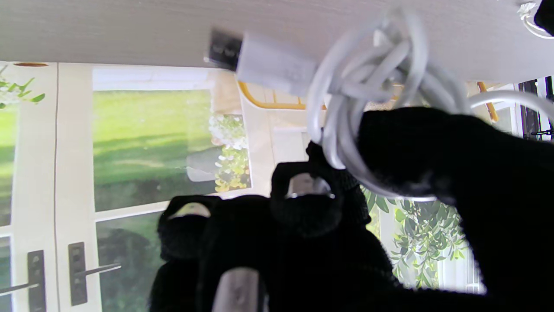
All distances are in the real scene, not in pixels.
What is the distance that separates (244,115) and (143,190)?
19.4 centimetres

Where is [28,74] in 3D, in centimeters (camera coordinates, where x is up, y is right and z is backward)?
(10.4, -33.4, -30.4)

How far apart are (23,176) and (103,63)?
0.173 meters

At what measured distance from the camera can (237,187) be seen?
392 millimetres

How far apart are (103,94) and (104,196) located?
0.145m

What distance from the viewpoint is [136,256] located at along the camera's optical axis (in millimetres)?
319

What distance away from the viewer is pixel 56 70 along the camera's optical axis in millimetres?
316

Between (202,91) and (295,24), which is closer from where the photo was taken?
(295,24)

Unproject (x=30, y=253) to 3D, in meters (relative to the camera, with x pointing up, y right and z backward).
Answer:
(-0.119, -0.301, -0.276)

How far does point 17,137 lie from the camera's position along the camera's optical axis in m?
0.290

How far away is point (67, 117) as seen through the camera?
0.313m

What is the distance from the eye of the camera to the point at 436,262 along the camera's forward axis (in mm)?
666

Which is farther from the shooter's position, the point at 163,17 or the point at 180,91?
the point at 180,91

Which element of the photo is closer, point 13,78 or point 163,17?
point 163,17

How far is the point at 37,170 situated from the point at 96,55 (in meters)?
0.163

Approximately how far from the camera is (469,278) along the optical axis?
734 millimetres

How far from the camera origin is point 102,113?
1.082 feet

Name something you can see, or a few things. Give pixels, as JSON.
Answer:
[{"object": "coiled white cable", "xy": [368, 82]}, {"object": "plug", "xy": [259, 61]}]
